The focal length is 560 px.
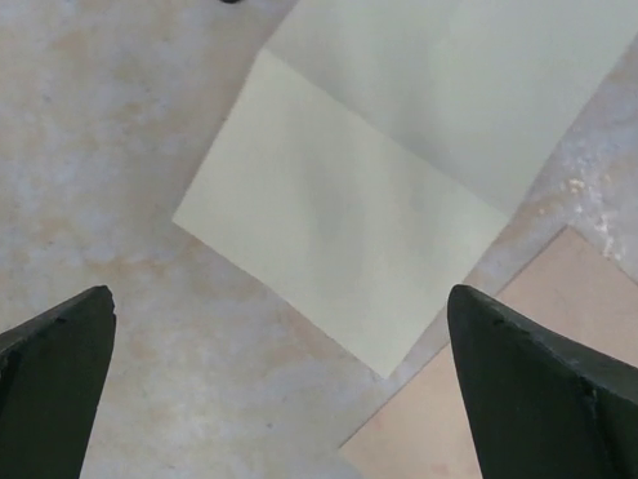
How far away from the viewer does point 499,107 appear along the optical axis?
0.26m

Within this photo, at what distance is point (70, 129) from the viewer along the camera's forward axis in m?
0.31

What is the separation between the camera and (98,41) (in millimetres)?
301

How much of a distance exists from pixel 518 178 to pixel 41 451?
0.22 meters

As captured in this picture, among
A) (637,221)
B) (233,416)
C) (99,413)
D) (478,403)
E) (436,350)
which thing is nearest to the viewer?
(478,403)

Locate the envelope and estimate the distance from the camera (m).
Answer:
[612, 318], 0.259 m

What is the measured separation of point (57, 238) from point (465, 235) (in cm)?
23.1

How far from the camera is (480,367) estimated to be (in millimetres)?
127

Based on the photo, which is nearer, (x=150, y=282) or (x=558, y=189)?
(x=558, y=189)

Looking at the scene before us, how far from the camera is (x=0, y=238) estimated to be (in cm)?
33.2

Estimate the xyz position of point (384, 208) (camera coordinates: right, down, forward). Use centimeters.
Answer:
(3.2, -1.5, 27.6)

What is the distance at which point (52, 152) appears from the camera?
31.6 centimetres

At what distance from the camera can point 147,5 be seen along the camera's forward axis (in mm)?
292

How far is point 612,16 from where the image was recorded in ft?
0.80

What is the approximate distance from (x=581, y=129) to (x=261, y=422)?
0.22 m

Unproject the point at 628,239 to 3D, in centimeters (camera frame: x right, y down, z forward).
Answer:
(13.8, 0.0, 25.3)

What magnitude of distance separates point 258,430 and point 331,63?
0.650 ft

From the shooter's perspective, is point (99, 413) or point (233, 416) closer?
point (233, 416)
